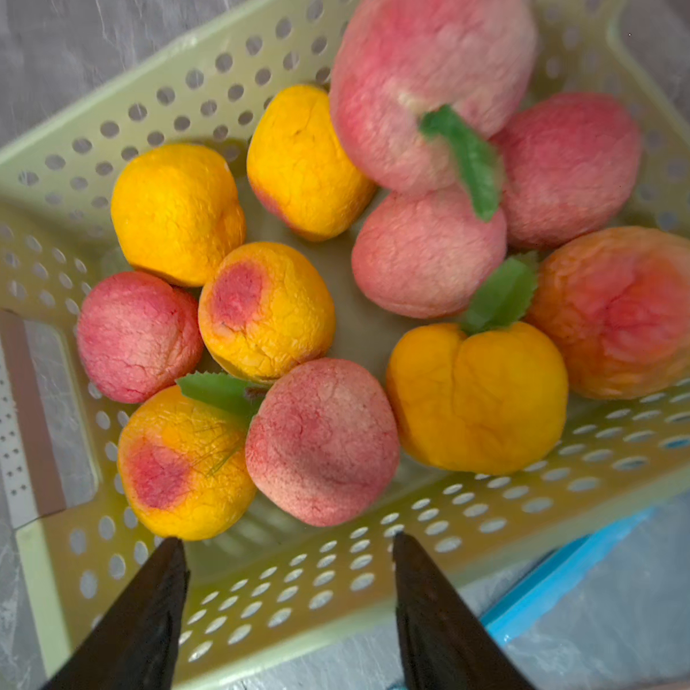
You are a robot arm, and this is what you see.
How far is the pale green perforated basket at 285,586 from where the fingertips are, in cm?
6.6 cm in a straight line.
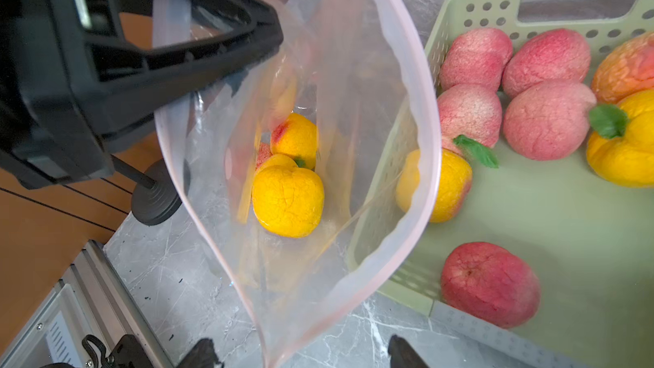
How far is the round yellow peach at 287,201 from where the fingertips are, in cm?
14.3 cm in a straight line.
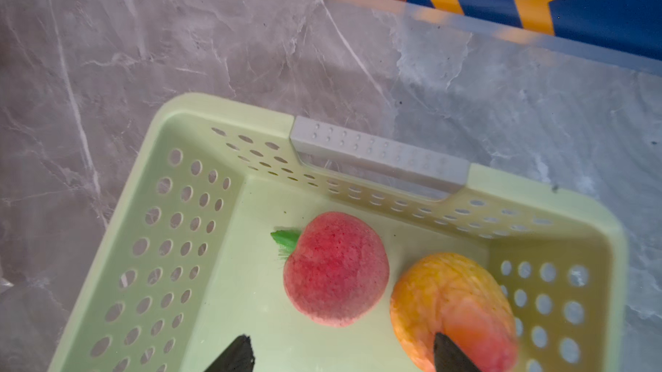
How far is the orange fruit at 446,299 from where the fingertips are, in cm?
5.5 cm in a straight line.
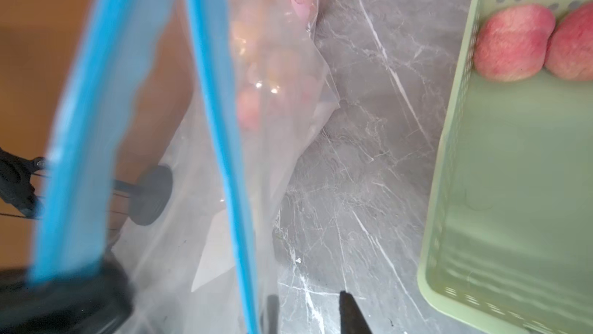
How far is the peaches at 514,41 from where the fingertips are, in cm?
28.3 cm in a straight line.
